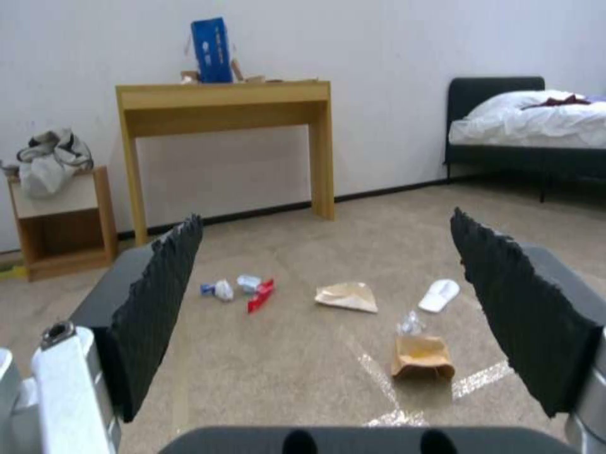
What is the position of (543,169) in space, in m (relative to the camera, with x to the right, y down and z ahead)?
(1.879, -0.340, 2.396)

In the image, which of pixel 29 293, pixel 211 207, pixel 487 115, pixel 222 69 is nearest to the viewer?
pixel 29 293

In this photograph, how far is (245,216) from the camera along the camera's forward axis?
2.584m

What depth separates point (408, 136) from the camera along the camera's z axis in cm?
300.5

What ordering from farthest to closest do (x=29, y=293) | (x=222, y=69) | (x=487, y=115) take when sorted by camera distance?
(x=487, y=115)
(x=222, y=69)
(x=29, y=293)

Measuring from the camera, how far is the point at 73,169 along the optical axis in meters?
1.662

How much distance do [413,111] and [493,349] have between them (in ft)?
7.764

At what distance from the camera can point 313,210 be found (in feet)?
8.675

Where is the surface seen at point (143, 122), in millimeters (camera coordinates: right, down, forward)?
(-1080, -532, 2062)

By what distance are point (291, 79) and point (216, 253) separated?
4.288 feet

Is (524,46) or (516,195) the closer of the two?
(516,195)

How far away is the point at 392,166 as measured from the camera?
117.30 inches

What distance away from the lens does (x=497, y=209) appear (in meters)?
2.312

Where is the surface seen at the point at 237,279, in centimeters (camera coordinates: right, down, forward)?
(-33.6, 19.8, 154.2)

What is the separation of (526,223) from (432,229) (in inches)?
23.74

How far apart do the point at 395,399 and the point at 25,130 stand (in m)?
2.517

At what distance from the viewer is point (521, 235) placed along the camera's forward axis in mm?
1803

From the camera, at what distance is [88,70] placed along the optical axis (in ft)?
6.801

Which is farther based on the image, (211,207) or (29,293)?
(211,207)

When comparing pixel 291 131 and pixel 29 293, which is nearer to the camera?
pixel 29 293

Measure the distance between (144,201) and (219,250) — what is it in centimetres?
77.7

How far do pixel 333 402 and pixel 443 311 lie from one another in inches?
22.68

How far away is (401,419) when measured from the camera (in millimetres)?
760
